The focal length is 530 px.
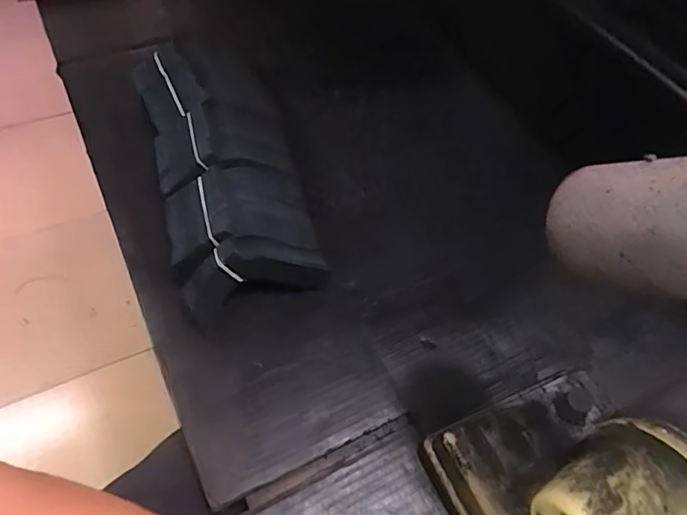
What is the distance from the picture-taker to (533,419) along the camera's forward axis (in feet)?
1.421

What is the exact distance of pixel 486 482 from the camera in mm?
418

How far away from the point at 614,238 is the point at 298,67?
0.772 m

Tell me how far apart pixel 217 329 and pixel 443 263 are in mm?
265

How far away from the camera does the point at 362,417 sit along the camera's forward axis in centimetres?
50.6

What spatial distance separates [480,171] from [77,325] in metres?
1.136

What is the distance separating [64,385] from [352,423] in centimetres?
103.2

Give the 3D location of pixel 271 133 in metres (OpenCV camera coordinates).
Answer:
(-0.088, -0.151, 0.647)

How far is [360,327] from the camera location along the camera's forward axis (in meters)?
0.566

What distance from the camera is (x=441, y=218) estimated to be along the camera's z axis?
658mm

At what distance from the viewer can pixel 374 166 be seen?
70.5 cm

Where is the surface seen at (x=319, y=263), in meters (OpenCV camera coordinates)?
(-0.027, 0.006, 0.582)

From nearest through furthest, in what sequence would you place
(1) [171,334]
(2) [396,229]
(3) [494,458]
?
(3) [494,458] → (1) [171,334] → (2) [396,229]

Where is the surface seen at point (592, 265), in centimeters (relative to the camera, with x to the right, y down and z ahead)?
(12.2, 0.4, 26.2)

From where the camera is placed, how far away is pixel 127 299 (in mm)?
1391

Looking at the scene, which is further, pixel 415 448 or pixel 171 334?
pixel 171 334

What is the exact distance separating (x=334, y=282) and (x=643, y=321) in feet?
1.213

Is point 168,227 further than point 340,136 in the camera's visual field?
No

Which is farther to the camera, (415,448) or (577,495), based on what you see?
(415,448)

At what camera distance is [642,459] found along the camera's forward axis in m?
0.306

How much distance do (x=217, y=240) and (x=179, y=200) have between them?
92 millimetres

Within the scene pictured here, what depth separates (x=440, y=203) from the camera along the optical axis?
2.239ft

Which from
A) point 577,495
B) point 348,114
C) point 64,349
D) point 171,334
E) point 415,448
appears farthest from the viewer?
point 64,349
